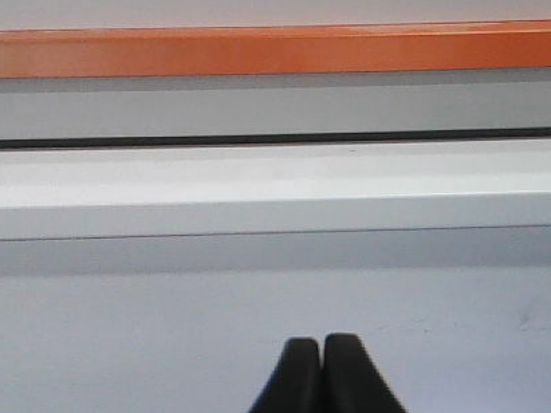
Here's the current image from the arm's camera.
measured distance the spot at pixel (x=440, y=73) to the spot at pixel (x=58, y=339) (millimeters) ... 270
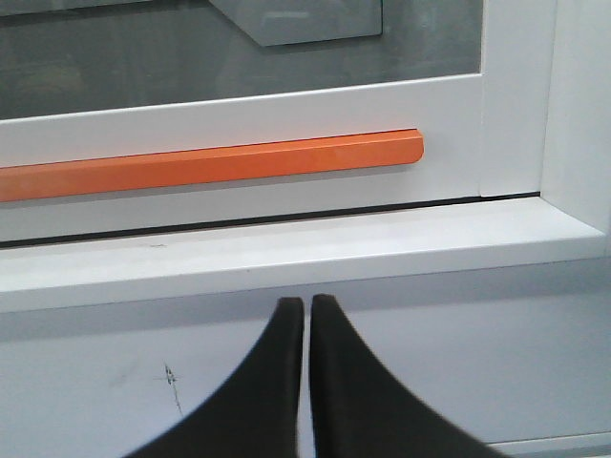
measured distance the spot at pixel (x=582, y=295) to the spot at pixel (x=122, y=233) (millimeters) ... 390
